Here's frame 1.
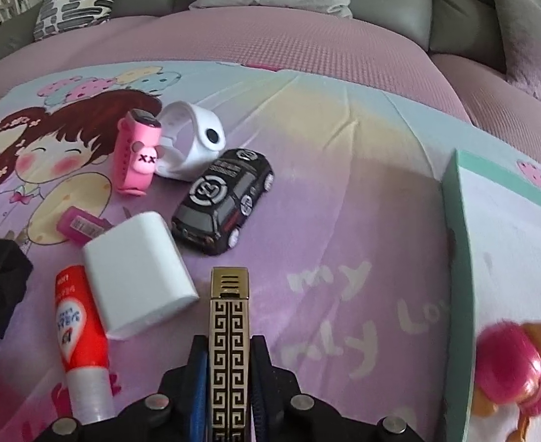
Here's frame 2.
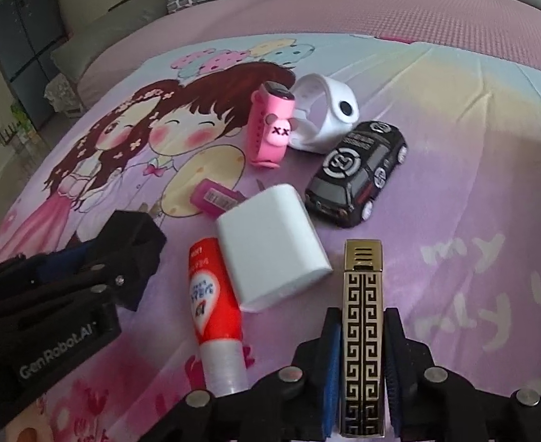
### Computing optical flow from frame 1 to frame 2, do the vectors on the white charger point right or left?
right

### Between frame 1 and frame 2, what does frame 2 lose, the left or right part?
right

